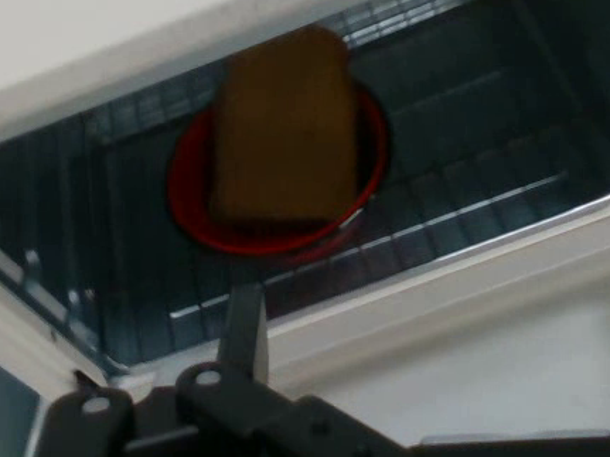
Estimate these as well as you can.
[INFO] lens-to-red plate located at (198, 211) distance (cm): 62.6
[INFO] lens-to-bread located at (283, 129) distance (cm): 60.9
[INFO] lens-to-spot at pixel (137, 386) distance (cm): 55.5
